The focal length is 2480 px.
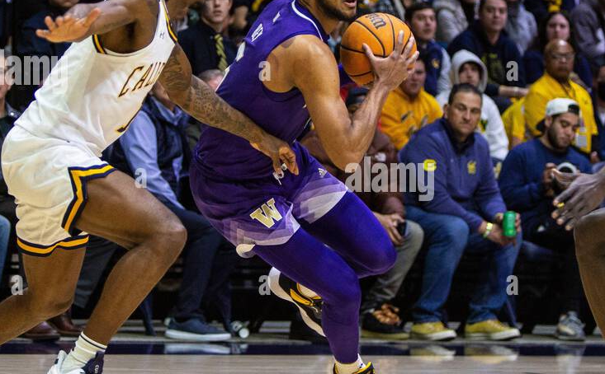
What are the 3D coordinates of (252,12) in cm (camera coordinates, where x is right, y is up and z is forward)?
(-37, 132, 1875)

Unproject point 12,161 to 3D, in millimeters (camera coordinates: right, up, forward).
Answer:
(-953, 85, 8212)

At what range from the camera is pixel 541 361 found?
46.2 ft

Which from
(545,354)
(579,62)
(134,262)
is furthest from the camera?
(579,62)

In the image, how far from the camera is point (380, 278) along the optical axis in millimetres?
16080

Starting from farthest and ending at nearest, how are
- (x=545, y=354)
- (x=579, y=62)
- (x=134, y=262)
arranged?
(x=579, y=62) > (x=545, y=354) > (x=134, y=262)

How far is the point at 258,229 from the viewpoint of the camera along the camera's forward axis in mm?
8955

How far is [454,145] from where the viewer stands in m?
16.6

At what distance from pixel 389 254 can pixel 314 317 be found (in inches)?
18.2

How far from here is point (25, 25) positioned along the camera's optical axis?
16.5 metres

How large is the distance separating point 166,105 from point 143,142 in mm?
910

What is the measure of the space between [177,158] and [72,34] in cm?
872

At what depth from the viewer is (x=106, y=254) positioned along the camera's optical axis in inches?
579

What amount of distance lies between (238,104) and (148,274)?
1045 millimetres

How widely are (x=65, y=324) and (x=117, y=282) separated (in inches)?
252

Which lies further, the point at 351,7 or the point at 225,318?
the point at 225,318

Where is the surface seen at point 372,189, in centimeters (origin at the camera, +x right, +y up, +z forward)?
(45, -2, 1577)

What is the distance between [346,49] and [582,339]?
8.15m

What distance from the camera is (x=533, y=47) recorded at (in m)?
22.1

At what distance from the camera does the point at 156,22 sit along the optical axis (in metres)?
8.00

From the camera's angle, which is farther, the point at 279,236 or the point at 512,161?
the point at 512,161

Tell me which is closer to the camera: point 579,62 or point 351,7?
point 351,7

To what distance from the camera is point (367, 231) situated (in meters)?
9.19
